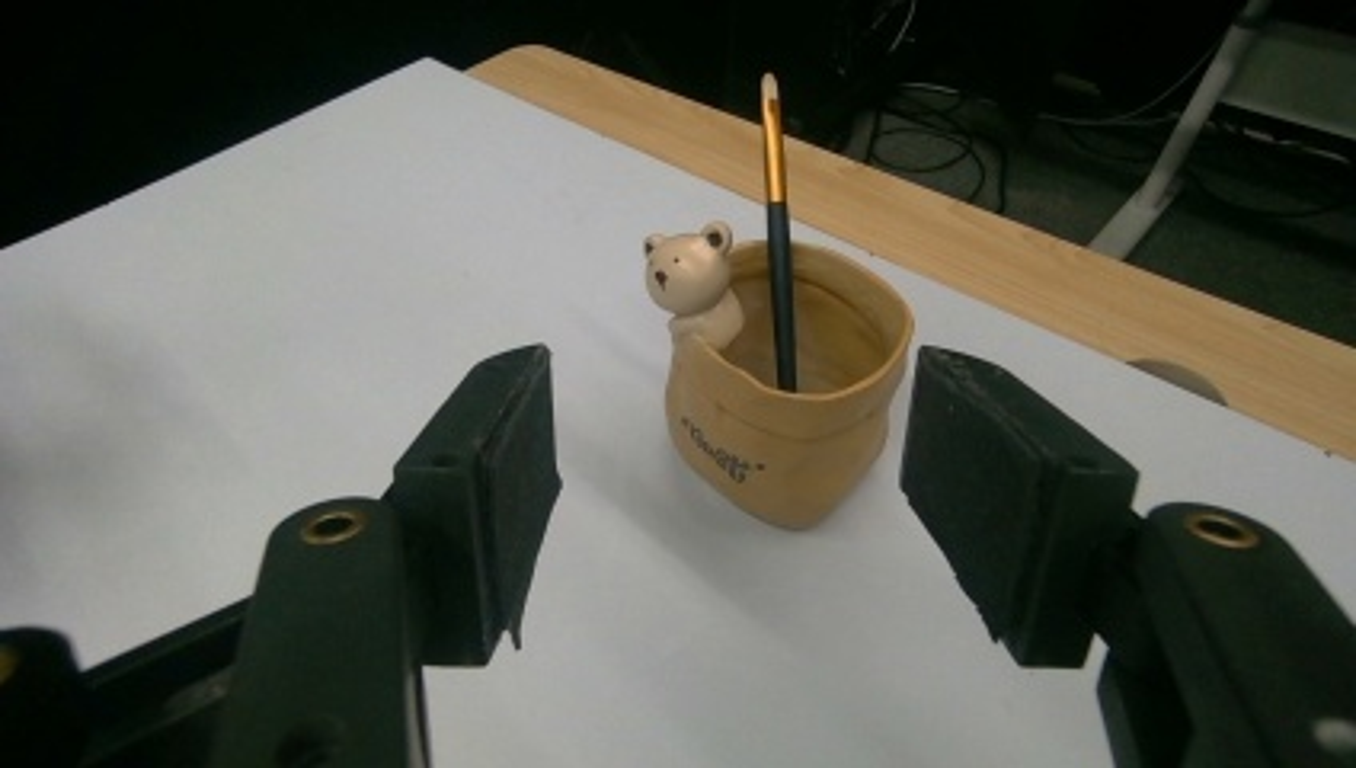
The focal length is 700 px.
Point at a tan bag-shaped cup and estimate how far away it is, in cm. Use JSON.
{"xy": [778, 446], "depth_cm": 22.0}
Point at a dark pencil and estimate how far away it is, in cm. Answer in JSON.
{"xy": [778, 219], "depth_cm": 23.2}
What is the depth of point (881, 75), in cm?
178.3
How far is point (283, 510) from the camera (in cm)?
28.0
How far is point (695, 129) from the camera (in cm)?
49.4
